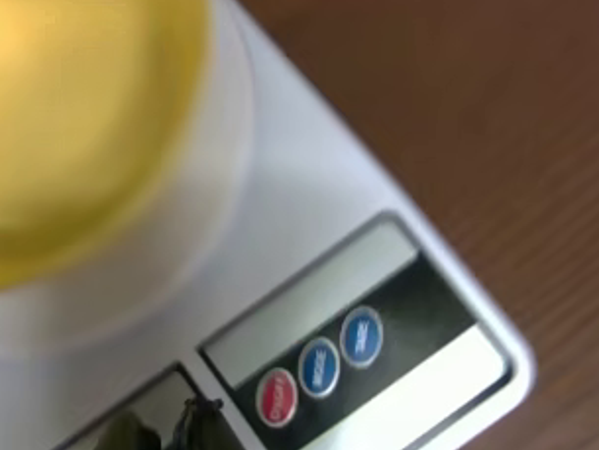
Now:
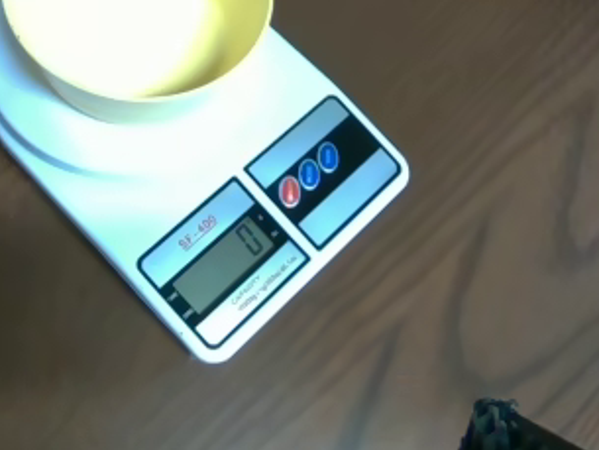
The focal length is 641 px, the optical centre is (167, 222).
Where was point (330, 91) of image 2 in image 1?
[387, 202]
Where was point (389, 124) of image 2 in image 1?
[519, 254]
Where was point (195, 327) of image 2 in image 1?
out of view
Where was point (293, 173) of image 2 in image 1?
[289, 364]
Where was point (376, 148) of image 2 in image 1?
[465, 324]
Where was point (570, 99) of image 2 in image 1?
out of view
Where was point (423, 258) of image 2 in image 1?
out of view
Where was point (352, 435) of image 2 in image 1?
out of view
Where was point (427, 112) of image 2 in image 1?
out of view
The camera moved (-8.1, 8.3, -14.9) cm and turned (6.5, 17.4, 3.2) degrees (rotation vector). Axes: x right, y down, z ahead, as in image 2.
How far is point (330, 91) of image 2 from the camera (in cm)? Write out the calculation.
In image 1: (387, 202)
Lens distortion: small
Corrected for the turn = (387, 202) rotated by (-6.5, -17.4, -3.2) degrees = (185, 268)
Disparity in y = 268 - 91 = 177 px
Pixels from centre = 268 - 222 = 46 px
Depth = (focal length * move down - pixels from centre * move ahead) / disparity = (641 * 8.3 - 46 * (-14.9)) / 177 = (5320.3 - (-685.4)) / 177 = 6005.7 / 177 = 33.9 cm
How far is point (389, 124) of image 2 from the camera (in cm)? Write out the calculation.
In image 1: (519, 254)
Lens distortion: small
Corrected for the turn = (519, 254) rotated by (-6.5, -17.4, -3.2) degrees = (301, 308)
Disparity in y = 308 - 124 = 184 px
Pixels from centre = 308 - 222 = 86 px
Depth = (focal length * move down - pixels from centre * move ahead) / disparity = (641 * 8.3 - 86 * (-14.9)) / 184 = (5320.3 - (-1281.4)) / 184 = 6601.7 / 184 = 35.9 cm
